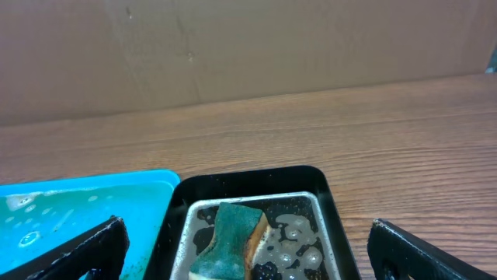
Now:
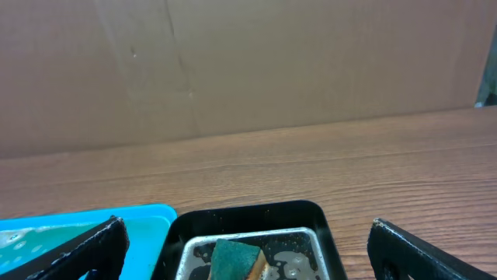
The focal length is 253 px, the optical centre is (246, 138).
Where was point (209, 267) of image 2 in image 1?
[213, 228]
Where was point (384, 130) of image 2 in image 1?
[390, 96]
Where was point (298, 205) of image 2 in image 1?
[300, 170]
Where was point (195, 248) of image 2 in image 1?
[198, 211]
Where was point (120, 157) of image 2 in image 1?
[122, 124]
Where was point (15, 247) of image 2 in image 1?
[26, 210]
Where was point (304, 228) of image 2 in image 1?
[305, 192]
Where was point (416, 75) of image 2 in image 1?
[427, 38]
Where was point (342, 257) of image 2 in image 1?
[343, 219]
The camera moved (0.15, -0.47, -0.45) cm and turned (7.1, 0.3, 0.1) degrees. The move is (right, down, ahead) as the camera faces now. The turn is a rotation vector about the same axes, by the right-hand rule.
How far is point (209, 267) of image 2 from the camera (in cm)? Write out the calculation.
Same point in image 1: (213, 228)
Lens distortion: small
Without the rotation = (213, 228) rotated by (-7.1, -0.3, -0.1) degrees = (210, 265)
Shift in y = 265 - 267 = -2 px, too small to triangulate
Depth by eye: about 29.3 cm
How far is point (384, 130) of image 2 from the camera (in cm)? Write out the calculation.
Same point in image 1: (390, 96)
Lens distortion: small
Without the rotation = (390, 96) rotated by (-7.1, -0.3, -0.1) degrees = (386, 128)
Shift in x = 386 - 384 = 2 px, too small to triangulate
Depth by eye: about 54.2 cm
